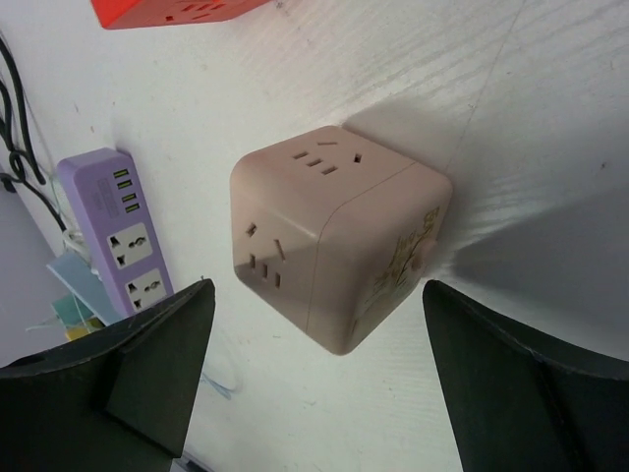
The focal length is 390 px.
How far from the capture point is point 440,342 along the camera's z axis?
129 millimetres

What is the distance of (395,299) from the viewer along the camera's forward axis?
142 millimetres

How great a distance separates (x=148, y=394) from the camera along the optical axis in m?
0.093

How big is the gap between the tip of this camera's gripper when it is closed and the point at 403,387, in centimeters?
9.3

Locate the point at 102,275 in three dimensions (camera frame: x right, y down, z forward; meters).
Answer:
(-0.199, 0.030, 0.347)

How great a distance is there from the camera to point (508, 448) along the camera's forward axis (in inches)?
3.25

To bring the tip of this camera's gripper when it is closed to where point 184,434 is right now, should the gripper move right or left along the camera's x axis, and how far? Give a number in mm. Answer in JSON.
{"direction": "left", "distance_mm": 40}

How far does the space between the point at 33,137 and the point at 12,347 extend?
48.5cm

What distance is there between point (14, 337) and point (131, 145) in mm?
688

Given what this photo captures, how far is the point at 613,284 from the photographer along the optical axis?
116mm

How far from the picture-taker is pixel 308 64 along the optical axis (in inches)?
6.16

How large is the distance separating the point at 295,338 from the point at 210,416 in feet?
1.030

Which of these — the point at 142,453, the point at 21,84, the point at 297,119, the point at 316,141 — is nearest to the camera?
the point at 142,453

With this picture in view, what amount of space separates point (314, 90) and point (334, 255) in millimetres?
85

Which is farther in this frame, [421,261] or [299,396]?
[299,396]

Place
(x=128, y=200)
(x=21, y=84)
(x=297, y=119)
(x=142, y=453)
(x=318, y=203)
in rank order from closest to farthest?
(x=142, y=453)
(x=318, y=203)
(x=297, y=119)
(x=128, y=200)
(x=21, y=84)

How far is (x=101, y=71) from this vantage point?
284 mm

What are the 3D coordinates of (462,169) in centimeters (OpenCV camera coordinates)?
(4.8, -2.5, 13.2)

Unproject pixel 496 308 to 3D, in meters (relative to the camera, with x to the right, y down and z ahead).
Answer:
(0.066, 0.025, 0.146)

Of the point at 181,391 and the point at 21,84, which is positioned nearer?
the point at 181,391

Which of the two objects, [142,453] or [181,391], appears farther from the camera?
[181,391]

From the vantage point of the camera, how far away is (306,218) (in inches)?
4.40

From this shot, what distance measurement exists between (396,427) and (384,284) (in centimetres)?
14.1

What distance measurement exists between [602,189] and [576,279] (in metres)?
0.031

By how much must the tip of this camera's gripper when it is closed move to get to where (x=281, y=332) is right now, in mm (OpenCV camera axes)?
(-27, 45, 121)

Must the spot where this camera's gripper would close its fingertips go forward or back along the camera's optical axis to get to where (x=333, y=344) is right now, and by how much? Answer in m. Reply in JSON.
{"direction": "back", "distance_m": 0.022}

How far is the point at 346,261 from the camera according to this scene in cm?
10.6
